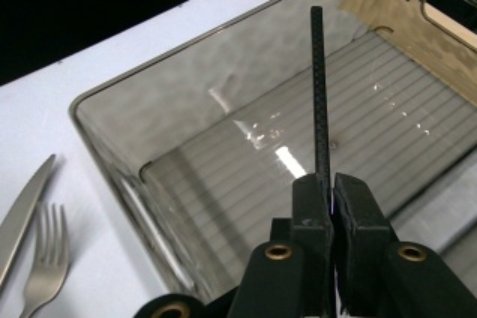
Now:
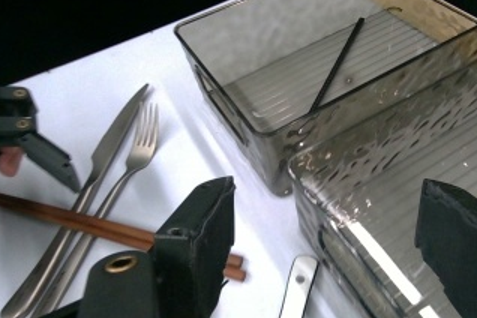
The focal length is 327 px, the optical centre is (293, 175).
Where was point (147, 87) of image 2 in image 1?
[54, 159]
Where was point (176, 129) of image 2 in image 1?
[98, 230]
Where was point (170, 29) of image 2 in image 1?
[85, 57]
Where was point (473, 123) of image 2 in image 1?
out of view
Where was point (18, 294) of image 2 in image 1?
out of view
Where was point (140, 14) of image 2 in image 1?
[41, 32]
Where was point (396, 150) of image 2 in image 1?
hidden
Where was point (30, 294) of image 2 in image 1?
out of view
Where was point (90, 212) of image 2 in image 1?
out of view
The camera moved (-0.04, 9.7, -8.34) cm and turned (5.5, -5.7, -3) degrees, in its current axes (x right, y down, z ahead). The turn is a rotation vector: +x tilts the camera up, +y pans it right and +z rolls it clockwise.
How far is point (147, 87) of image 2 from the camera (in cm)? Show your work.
Same point in image 1: (54, 159)
Lens distortion: small
Corrected for the turn = (54, 159) rotated by (-5.5, 5.7, 3) degrees = (101, 180)
Parallax in y = 180 - 87 = 93 px
Pixels from centre = 180 - 175 = 5 px
Depth = (focal length · move down - pixels from centre · move ahead) / parallax = (327 · 9.7 - 5 · (-8.34)) / 93 = (3171.9 - (-41.7)) / 93 = 3213.6 / 93 = 34.6 cm
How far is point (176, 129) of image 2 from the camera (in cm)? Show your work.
Same point in image 1: (98, 230)
Lens distortion: small
Corrected for the turn = (98, 230) rotated by (-5.5, 5.7, 3) degrees = (133, 250)
Parallax in y = 250 - 129 = 121 px
Pixels from centre = 250 - 175 = 75 px
Depth = (focal length · move down - pixels from centre · move ahead) / parallax = (327 · 9.7 - 75 · (-8.34)) / 121 = (3171.9 - (-625.5)) / 121 = 3797.4 / 121 = 31.4 cm
